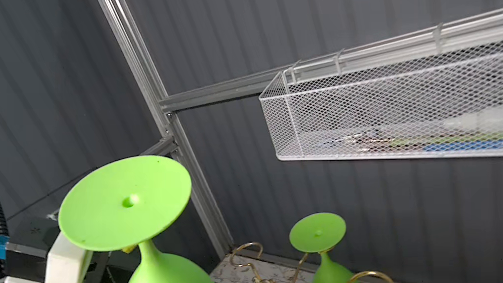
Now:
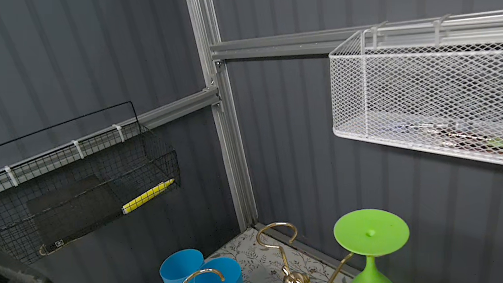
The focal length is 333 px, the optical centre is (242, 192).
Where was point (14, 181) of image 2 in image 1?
hidden
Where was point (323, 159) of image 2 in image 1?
[278, 181]
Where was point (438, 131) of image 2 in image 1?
[355, 140]
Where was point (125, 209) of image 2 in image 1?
hidden
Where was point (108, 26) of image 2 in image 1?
[64, 105]
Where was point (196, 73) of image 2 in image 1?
[151, 127]
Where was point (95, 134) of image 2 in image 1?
hidden
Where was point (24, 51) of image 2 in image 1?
out of view
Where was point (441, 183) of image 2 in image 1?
[374, 178]
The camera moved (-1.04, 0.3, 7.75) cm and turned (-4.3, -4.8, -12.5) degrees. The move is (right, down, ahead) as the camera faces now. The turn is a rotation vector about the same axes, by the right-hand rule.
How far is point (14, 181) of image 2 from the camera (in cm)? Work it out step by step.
In image 1: hidden, so can't triangulate
Estimated depth ≈ 61.2 cm
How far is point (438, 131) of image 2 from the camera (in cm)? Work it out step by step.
In image 1: (355, 140)
Lens distortion: small
Corrected for the turn = (355, 140) rotated by (4.3, 4.8, 12.5) degrees = (400, 142)
Parallax in x = 400 - 438 = -38 px
Pixels from centre = 400 - 242 = 158 px
Depth = (focal length * move right - pixels from centre * move ahead) / parallax = (333 * (-1.04) - 158 * 7.75) / (-38) = (-346.32 - 1224.5) / (-38) = -1570.82 / (-38) = 41.3 cm
